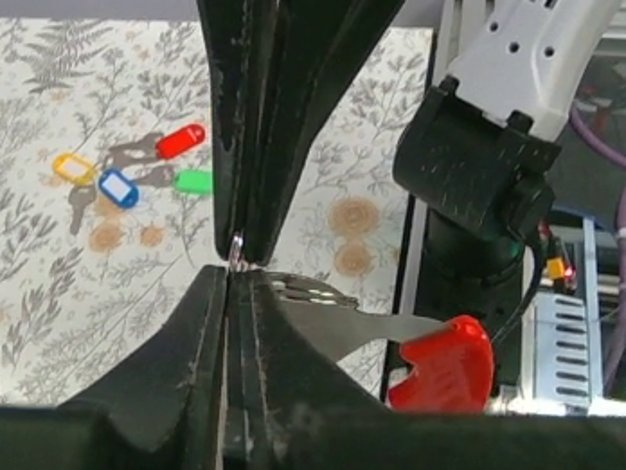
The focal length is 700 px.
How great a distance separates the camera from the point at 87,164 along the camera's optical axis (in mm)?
617

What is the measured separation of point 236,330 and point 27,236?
0.521 metres

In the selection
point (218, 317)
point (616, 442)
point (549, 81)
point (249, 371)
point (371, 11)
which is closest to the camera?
point (616, 442)

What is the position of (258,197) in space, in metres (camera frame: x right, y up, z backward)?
(-0.011, 0.007, -0.136)

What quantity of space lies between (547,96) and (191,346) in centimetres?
33.7

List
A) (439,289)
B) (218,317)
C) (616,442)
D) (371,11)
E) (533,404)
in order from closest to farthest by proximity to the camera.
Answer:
(616,442)
(218,317)
(371,11)
(533,404)
(439,289)

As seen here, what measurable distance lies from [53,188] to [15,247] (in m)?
0.067

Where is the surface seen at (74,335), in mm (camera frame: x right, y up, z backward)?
(-178, -75, -513)

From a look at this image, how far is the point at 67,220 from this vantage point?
1.904 ft

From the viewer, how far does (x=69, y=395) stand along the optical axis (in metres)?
0.485

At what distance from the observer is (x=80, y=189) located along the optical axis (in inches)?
23.66

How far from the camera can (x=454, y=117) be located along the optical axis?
0.410m

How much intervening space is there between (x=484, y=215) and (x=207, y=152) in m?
0.291

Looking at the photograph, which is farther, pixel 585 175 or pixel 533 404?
pixel 585 175

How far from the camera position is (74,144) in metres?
0.635

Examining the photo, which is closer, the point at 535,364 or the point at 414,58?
the point at 535,364

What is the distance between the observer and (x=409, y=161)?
426 mm

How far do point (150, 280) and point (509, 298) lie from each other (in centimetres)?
26.3

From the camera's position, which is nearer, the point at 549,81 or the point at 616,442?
the point at 616,442

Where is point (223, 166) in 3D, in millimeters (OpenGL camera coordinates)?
(-17, 13, -134)

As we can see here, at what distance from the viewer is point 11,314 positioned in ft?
1.737

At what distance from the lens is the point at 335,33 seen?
12.0 centimetres

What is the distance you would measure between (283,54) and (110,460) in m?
0.097
